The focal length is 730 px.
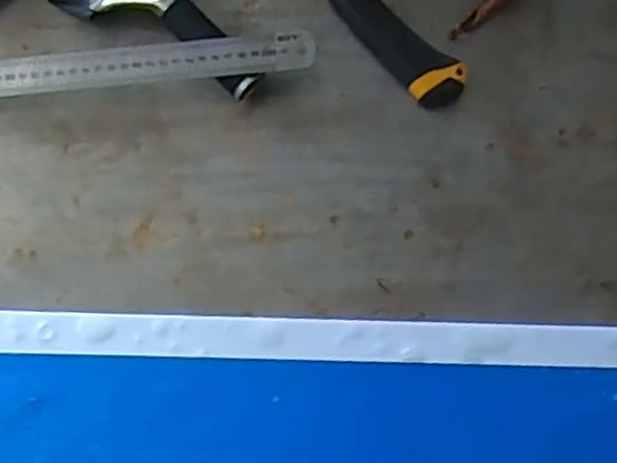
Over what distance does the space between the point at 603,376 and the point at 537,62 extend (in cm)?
24.0

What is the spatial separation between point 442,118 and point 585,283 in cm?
16.3

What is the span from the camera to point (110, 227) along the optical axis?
0.566 m

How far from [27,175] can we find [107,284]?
110 millimetres

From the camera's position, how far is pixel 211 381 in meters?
0.551

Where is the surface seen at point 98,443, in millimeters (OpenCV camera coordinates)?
(-156, 158, 550)

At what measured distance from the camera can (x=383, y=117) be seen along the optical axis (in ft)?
1.858

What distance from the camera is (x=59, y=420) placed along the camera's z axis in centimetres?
55.3

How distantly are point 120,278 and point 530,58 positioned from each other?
35.7cm

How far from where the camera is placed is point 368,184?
563mm

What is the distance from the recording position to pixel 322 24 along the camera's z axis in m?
0.576

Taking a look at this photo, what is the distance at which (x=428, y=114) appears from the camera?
1.850 ft

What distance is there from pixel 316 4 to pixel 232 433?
0.336 metres

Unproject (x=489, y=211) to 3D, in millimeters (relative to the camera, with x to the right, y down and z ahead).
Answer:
(138, -15, 554)

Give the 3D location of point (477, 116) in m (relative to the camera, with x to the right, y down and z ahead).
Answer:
(0.131, -0.089, 0.562)

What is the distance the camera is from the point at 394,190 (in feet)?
1.843

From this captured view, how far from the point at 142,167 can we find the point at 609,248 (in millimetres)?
361

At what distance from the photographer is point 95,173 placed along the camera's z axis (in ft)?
1.884
